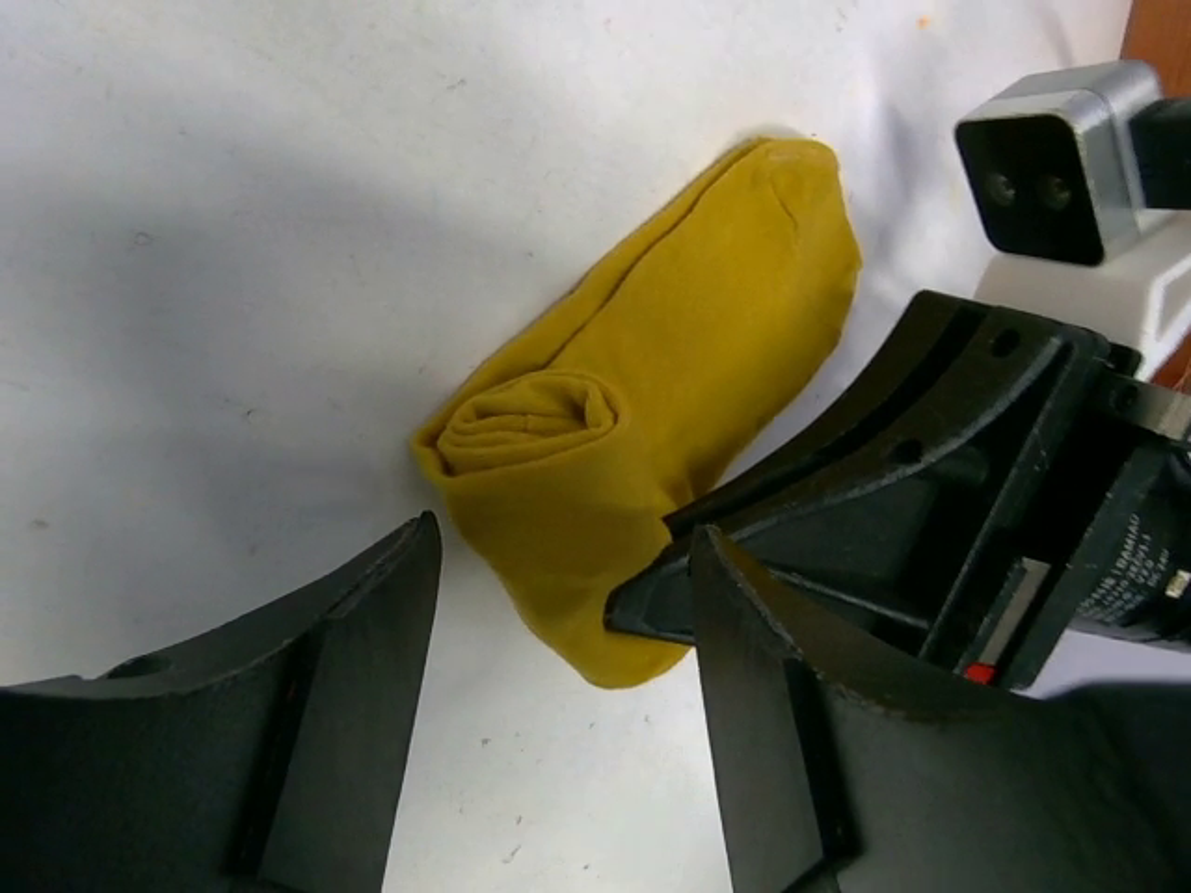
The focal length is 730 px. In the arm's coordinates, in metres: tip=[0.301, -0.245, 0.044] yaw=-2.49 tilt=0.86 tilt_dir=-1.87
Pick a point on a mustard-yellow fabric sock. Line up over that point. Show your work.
Mustard-yellow fabric sock: pixel (618, 408)
Going straight down, the gripper lands at: (541, 524)
Gap right in the image ~ 0.020 m
Gap up in the image ~ 0.021 m
Image right, in the arm's axes = (cos(yaw), sin(yaw)) = (cos(-2.49), sin(-2.49)) = (-0.795, -0.606)
Image up, in the arm's axes = (-sin(yaw), cos(yaw)) = (0.606, -0.795)
Move = gap right * image right + gap up * image up = 0.020 * (-0.795, -0.606) + 0.021 * (0.606, -0.795) = (-0.003, -0.029) m
Goal = tip + move = (0.301, -0.245) + (-0.003, -0.029) = (0.298, -0.274) m
Length of the move = sqrt((-0.003)**2 + (-0.029)**2) = 0.029 m
Lined up to begin with (within 0.02 m)? 0.029 >= 0.02, so no
